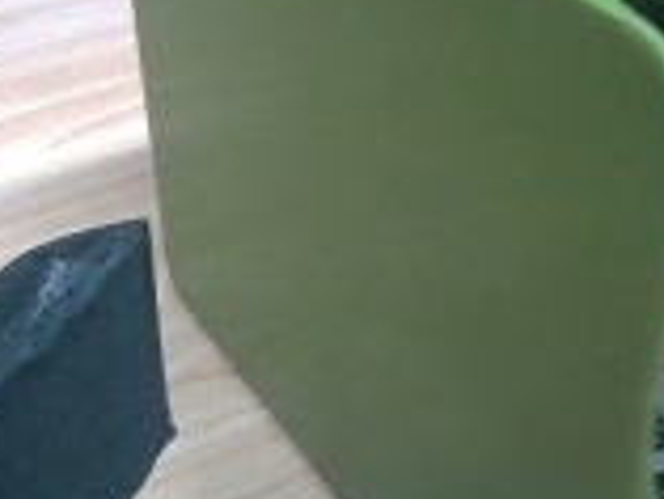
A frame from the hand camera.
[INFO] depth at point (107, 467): 8.7 cm
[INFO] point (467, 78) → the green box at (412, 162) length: 1.9 cm
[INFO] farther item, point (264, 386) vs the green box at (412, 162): Point (264, 386)
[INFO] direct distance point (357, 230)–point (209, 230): 6.5 cm
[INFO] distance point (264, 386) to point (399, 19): 11.1 cm
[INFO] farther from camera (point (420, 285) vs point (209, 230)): Point (209, 230)
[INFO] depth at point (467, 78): 10.7 cm
